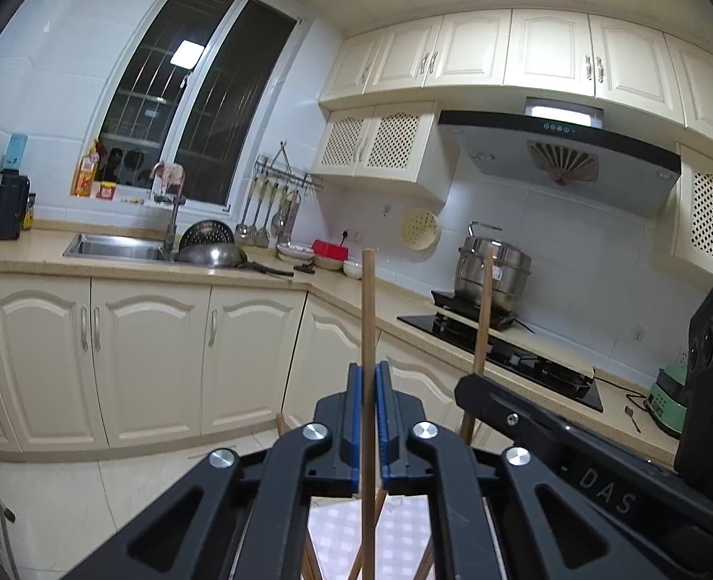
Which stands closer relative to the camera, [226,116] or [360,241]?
[226,116]

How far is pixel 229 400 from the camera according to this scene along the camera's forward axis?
1122 millimetres

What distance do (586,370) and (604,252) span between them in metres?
0.63

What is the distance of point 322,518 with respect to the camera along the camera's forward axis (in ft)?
0.93

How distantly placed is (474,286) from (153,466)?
1434mm

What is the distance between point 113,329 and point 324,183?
1467 mm

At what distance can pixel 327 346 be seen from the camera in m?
1.17

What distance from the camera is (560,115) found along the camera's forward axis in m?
0.76

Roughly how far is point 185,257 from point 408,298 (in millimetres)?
1061

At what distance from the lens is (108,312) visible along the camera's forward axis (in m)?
0.68

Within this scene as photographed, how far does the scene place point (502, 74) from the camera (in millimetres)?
842

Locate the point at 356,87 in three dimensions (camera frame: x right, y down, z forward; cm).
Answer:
(-1.1, -110.1, 136.2)

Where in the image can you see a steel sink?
[114, 246]

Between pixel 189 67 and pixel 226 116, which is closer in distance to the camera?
pixel 189 67

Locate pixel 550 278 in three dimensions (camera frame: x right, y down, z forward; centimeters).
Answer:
(85.2, -5.4, 112.4)

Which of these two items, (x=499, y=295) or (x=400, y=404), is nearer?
(x=400, y=404)

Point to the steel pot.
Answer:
(498, 275)

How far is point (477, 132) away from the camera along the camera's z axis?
92.7 centimetres

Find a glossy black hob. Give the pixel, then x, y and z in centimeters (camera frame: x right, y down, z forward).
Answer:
[499,351], at (44.1, 18.8, 83.8)

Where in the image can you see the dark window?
[192,97]

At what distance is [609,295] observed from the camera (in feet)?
3.06
